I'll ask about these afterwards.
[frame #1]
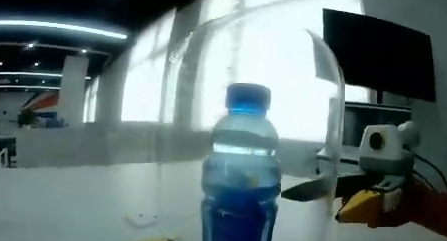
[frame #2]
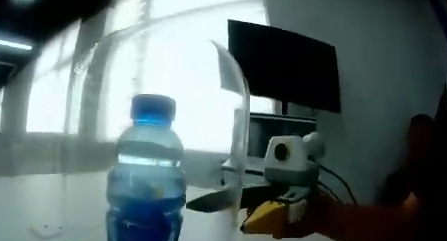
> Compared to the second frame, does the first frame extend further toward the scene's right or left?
Left.
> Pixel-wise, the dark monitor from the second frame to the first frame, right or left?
Right.
